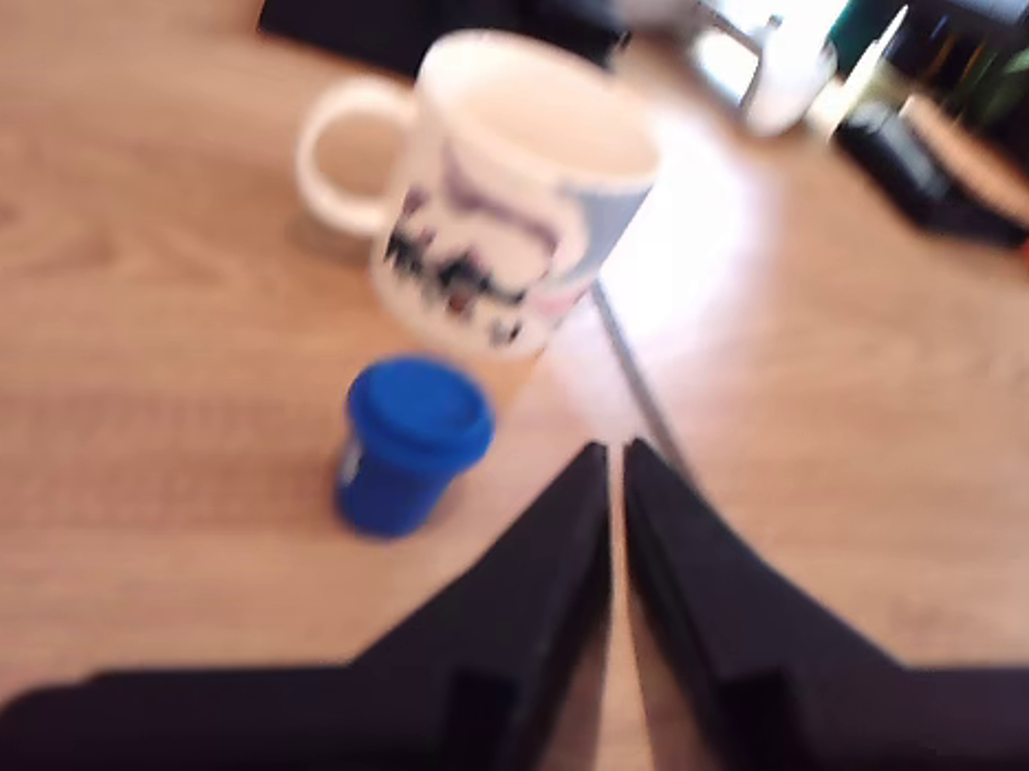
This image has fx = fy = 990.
> The capsule seen at (404, 446), length end to end?
1. 2.1 cm 2. 4.6 cm 3. 3.1 cm 4. 1.5 cm
2
> In the real world, how wide is the mug seen at (505, 186)?
1. 5.7 cm 2. 17.3 cm 3. 9.9 cm
3
> I'm about to grab the capsule seen at (404, 446). How wide is it?
1. 5.1 cm 2. 3.2 cm
2
